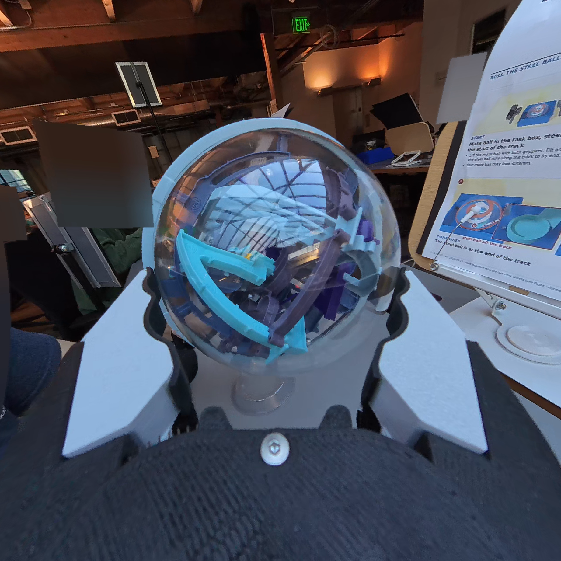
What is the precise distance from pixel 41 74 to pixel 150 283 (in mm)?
5671

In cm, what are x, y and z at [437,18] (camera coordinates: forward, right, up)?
(369.9, 239.0, 398.5)

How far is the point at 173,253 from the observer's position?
12.4cm

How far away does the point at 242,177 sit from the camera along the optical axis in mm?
122

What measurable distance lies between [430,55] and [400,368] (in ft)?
19.407

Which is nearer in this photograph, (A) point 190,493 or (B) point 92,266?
(A) point 190,493

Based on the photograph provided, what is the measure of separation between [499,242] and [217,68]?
565.9 cm

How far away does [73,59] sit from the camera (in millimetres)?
3581

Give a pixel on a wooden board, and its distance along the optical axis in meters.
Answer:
(432, 192), 0.388 meters

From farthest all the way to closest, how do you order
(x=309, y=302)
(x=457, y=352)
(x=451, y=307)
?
(x=451, y=307), (x=309, y=302), (x=457, y=352)

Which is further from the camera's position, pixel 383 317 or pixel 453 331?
pixel 383 317

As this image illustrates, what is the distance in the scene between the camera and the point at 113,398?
6.3 cm

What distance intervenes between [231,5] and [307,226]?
608.4 centimetres

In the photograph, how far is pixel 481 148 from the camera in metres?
0.323

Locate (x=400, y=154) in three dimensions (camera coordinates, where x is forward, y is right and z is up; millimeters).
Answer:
(2036, 998, 1049)

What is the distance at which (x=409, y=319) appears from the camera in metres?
0.089

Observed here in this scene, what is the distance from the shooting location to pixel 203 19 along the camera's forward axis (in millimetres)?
3988

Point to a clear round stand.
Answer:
[262, 395]

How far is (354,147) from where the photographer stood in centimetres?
320.2

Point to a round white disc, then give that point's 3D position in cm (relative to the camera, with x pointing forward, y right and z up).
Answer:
(531,340), at (37.5, 38.1, -9.1)

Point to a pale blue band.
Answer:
(164, 182)
